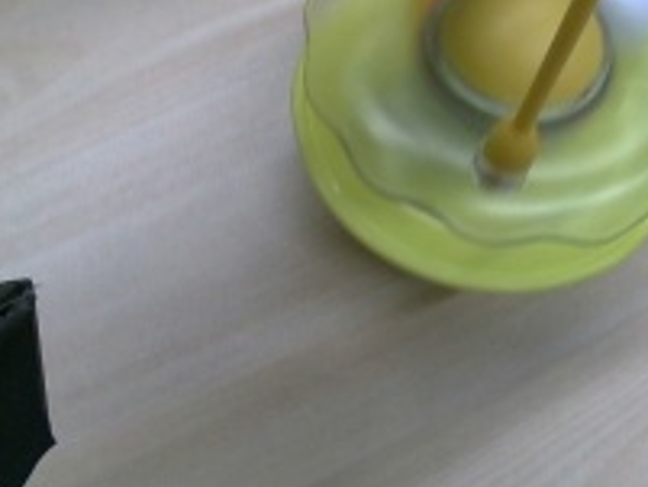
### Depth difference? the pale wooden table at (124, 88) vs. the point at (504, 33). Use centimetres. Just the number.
5.6

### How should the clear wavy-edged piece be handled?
Grip it gently and keep it level, since it may be fragile and has something resting on it.

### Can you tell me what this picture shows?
It is a blurry view of a pale wood-grain surface with a green round dish, a clear wavy-edged piece and a yellow stick-like item on top of it, and a dark object at the left edge.

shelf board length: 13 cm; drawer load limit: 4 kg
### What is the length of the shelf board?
The shelf board is 13 cm long.

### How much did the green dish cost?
I can't tell from a photo.

